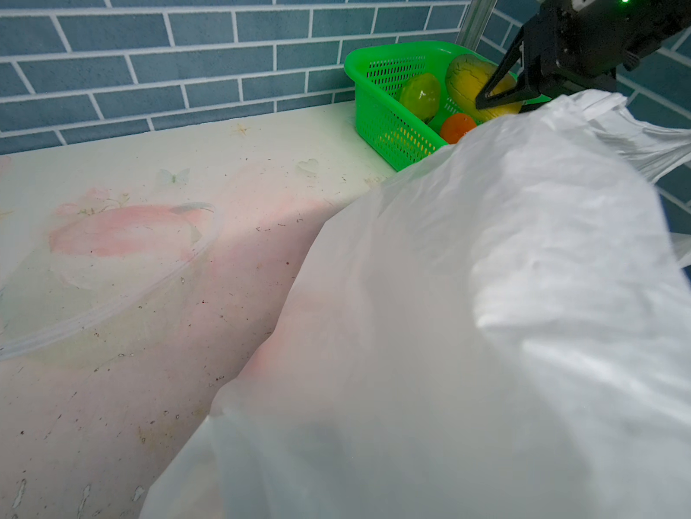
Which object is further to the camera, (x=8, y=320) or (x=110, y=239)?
(x=110, y=239)

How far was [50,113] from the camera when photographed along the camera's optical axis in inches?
15.22

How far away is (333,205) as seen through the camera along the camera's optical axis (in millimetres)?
411

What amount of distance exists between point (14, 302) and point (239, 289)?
0.699ft

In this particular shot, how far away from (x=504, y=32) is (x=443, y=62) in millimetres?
157

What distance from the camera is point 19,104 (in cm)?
36.3

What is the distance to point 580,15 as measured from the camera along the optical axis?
28.1 cm

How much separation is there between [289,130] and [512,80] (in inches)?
12.47

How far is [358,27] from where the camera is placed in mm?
554

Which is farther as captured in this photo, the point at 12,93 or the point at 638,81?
the point at 638,81

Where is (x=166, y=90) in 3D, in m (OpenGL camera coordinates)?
(-0.282, 0.245, -0.448)

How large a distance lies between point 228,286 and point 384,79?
42.6cm

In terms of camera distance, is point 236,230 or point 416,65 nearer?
point 236,230

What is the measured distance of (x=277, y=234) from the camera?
36.2cm

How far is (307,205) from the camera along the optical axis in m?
0.401

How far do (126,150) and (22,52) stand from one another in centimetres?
13.5

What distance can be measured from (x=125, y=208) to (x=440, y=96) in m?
0.555

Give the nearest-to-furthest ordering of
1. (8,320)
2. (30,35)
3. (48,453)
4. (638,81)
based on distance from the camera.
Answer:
(48,453) < (8,320) < (30,35) < (638,81)

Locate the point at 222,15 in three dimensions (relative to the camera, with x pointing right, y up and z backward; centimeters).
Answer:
(-18.1, 32.7, -43.0)

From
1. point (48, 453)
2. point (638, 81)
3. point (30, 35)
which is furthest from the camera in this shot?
point (638, 81)

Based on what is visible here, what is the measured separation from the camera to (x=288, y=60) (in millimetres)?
523

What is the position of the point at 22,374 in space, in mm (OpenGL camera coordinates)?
(-281, -92, -222)

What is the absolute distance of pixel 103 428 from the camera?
21.3 centimetres
